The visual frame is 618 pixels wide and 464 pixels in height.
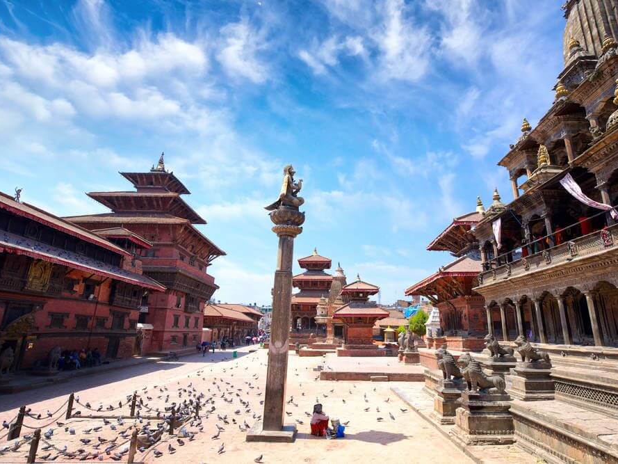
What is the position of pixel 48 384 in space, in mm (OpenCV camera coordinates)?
(-12122, 7103, 16511)

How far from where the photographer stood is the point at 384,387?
1654 centimetres

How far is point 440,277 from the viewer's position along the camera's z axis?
24.4 m

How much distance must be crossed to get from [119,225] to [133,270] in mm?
9468

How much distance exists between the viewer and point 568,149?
18.7 meters

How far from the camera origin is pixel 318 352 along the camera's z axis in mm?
34547

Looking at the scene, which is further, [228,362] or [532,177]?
[228,362]

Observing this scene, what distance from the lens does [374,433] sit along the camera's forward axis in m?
9.06

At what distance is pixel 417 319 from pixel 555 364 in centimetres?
4264

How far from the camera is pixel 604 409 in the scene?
29.3ft

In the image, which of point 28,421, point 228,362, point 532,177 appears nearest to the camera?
point 28,421

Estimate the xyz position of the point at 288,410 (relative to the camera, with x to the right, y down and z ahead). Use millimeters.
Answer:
(-691, 6260, 12086)

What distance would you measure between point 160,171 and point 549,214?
38372 millimetres

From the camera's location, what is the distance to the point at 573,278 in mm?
13720

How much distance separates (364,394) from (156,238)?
26.7 metres

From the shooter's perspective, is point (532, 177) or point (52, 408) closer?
point (52, 408)

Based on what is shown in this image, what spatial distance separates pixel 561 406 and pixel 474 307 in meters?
17.4

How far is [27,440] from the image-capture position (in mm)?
8385

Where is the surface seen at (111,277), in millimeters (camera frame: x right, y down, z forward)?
(-11853, 2769, 21169)

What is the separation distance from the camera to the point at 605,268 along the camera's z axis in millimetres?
12144

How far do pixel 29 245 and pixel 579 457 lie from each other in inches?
850

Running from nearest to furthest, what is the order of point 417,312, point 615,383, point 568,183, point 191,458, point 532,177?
point 191,458, point 615,383, point 568,183, point 532,177, point 417,312

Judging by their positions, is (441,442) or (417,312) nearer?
(441,442)
